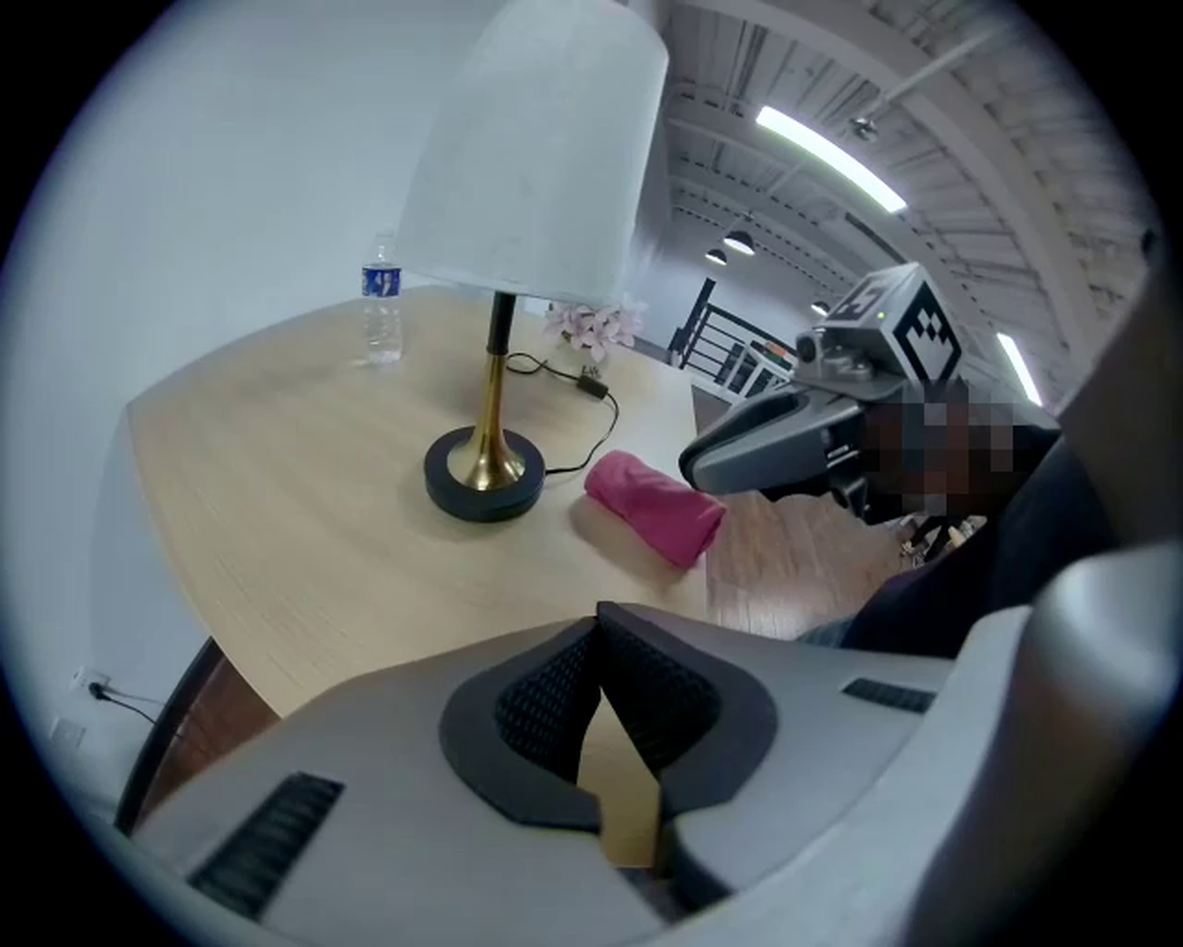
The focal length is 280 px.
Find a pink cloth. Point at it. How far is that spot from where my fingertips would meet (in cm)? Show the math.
Where the fingertips would meet: at (612, 597), depth ≈ 11.0 cm
Pink cloth: at (675, 518), depth ≈ 28.3 cm
Forward = object depth − fingertip depth = 28.3 − 11.0 = 17.3 cm
Right of the fingertips ≈ 7.8 cm
Down from the fingertips ≈ -0.2 cm
Total distance = √(forward² + right² + down²) = √(17.3² + 7.8² + (-0.2)²) = 19.0 cm
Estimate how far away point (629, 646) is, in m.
0.085
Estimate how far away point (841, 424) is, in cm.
12.0
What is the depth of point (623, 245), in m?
0.131
